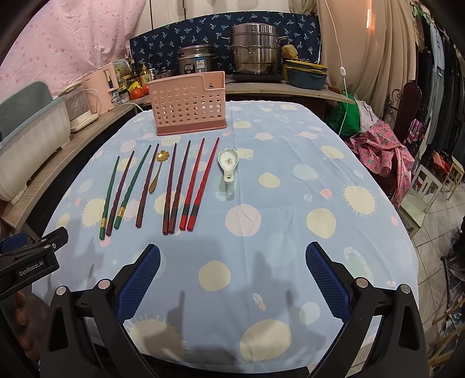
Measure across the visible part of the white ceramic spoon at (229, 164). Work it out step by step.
Physical size ≈ 3.4 cm
Endpoints: (220, 168), (238, 162)
Apparent size = √((238 - 220)² + (168 - 162)²) = 19 px
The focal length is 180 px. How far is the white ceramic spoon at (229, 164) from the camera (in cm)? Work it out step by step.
Distance = focal length × physical size / apparent size = 180 × 3.4 / 19 = 32.2 cm
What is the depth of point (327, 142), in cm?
37.1
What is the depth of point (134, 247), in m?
0.200
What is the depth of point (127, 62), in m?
0.944
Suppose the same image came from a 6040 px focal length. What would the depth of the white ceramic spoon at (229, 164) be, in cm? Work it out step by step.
Distance = focal length × physical size / apparent size = 6040 × 3.4 / 19 = 1080.8 cm
